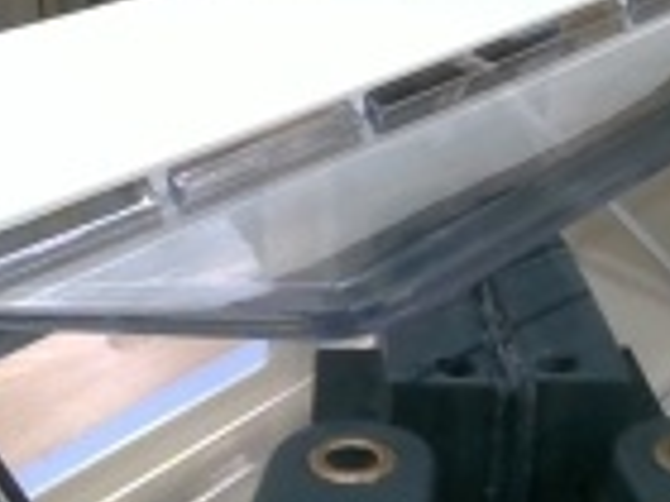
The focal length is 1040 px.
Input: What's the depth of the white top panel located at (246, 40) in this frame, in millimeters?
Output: 203 mm
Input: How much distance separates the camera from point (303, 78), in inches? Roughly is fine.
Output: 7 in
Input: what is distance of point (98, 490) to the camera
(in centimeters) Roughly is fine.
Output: 27 cm
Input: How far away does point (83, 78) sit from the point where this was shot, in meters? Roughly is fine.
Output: 0.18 m
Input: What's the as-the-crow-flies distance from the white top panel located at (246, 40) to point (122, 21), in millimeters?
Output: 27 mm
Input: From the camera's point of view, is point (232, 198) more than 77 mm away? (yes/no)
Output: yes
